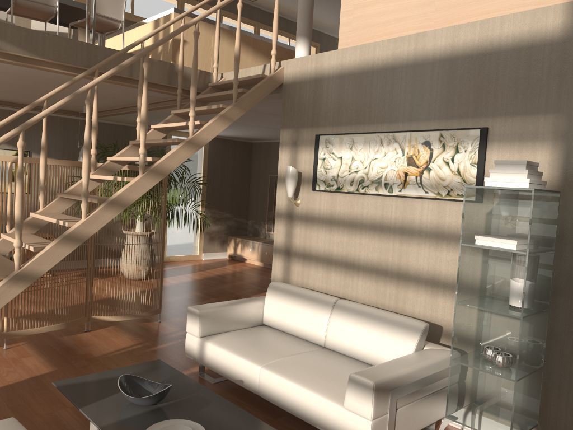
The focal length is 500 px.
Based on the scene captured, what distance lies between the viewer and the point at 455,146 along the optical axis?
3363mm

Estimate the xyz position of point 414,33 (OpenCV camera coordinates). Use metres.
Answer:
(0.99, -1.41, 3.84)

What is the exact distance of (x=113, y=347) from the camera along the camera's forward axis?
4440mm

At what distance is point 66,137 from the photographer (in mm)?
7720

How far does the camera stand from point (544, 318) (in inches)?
104

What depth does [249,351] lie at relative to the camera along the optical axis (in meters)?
3.40

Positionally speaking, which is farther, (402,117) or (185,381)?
(402,117)

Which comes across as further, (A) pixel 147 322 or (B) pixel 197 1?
(B) pixel 197 1

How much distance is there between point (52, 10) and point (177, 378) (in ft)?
13.3

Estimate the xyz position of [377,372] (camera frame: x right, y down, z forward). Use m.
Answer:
(0.48, 0.84, 2.64)

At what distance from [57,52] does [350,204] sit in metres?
2.83

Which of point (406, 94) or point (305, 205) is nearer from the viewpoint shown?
point (406, 94)

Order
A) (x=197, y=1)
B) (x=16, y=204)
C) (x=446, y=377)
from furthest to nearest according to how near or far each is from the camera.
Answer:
(x=197, y=1), (x=16, y=204), (x=446, y=377)

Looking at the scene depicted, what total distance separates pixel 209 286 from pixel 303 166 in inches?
133

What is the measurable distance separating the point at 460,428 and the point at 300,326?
128 cm

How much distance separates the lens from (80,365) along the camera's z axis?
397cm

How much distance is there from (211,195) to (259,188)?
1.02 metres

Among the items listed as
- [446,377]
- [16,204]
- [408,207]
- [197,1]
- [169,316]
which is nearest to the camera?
[446,377]

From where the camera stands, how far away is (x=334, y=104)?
4.18m

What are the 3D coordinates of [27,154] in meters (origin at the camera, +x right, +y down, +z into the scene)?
(-3.84, -0.89, 7.36)

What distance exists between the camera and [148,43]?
657cm

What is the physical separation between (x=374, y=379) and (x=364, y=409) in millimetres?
164

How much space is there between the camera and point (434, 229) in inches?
138
